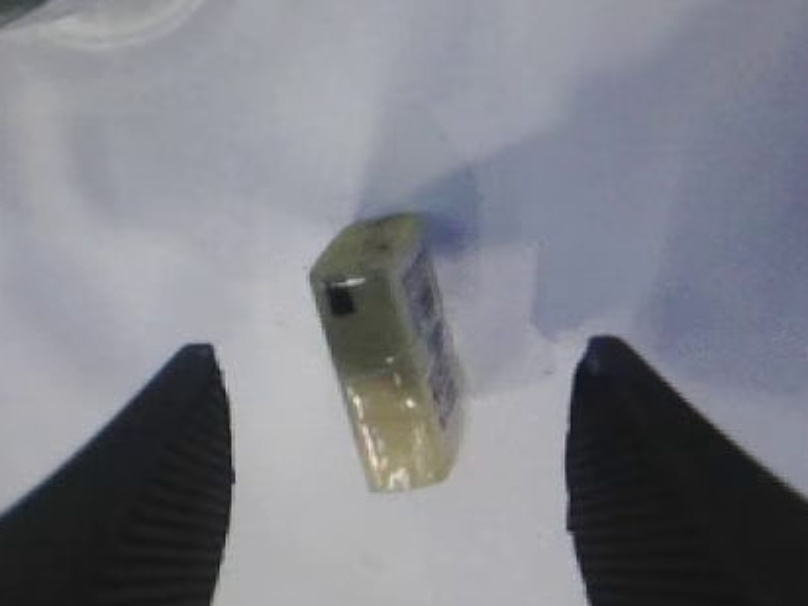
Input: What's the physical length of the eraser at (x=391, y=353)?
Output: It comes to about 1.5 inches.
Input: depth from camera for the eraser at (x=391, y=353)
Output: Around 5.0 inches.
